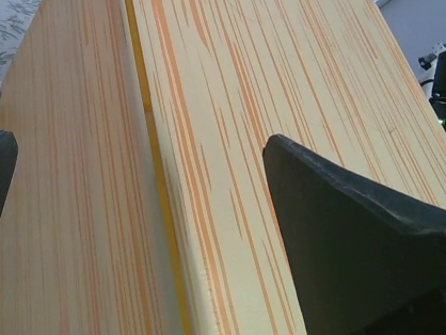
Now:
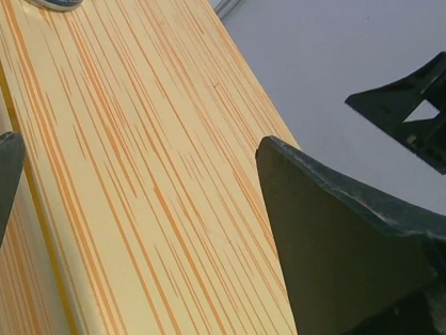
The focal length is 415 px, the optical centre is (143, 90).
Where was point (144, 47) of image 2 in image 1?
[309, 78]
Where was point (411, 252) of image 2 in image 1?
on the gripper
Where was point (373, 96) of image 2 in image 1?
out of view
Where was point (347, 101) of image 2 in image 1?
out of view
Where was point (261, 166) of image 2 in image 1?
on the gripper
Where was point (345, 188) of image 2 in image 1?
on the gripper
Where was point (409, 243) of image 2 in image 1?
on the gripper
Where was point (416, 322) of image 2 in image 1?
on the gripper
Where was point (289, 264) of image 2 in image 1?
on the gripper
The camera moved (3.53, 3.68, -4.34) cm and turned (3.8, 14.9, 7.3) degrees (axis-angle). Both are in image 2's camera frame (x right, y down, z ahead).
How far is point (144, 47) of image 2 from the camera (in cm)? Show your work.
Same point in image 1: (309, 78)
Lens distortion: small
With the camera's turn undone = (309, 78) rotated by (-3.8, -14.9, -7.3) degrees = (192, 92)
Disparity in x = 192 - 144 = 48 px
Pixels from centre = 192 - 143 = 49 px
Depth = (focal length * move right - pixels from centre * move ahead) / disparity = (415 * 3.53 - 49 * (-4.34)) / 48 = (1464.95 - (-212.66)) / 48 = 1677.61 / 48 = 35.0 cm
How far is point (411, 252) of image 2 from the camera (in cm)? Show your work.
Same point in image 1: it moves with the camera, so can't triangulate
Depth ≈ 5.7 cm
